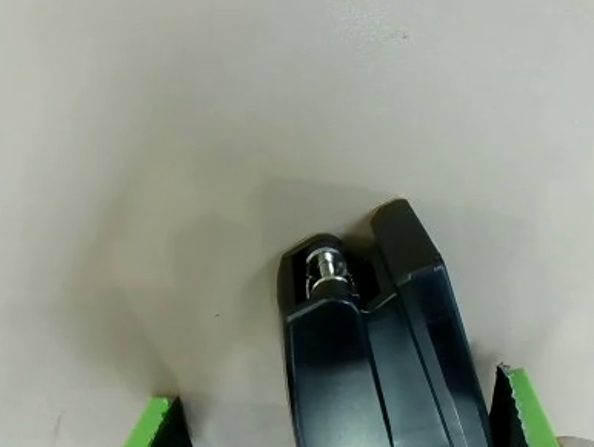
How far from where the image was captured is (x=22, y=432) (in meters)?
0.139

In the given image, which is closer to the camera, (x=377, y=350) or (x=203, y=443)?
(x=377, y=350)

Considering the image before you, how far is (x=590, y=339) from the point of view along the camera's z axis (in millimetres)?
144

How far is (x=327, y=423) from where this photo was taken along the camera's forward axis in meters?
0.111

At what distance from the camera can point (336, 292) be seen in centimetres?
10.3

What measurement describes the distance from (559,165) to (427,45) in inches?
1.73

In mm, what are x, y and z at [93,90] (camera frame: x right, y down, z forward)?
(-41, -27, 106)

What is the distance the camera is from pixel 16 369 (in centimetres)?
13.0

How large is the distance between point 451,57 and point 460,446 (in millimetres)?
84

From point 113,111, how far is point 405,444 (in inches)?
3.74

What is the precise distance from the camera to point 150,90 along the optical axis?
107 millimetres

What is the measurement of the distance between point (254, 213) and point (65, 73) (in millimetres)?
50

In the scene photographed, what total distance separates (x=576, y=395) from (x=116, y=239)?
13.9 cm

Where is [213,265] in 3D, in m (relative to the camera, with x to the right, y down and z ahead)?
(-0.019, 0.009, 0.123)

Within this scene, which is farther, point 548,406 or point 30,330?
point 548,406

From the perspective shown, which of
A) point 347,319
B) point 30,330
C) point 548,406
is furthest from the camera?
point 548,406

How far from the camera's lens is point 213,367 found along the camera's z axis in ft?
0.440

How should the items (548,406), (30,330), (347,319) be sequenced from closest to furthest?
1. (347,319)
2. (30,330)
3. (548,406)

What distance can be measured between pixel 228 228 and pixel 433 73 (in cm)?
5.5

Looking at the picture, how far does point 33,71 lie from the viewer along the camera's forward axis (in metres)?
0.103

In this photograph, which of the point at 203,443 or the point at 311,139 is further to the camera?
the point at 203,443

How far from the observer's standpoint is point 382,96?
112 mm

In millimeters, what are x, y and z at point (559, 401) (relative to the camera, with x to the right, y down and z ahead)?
(80, 54, 152)
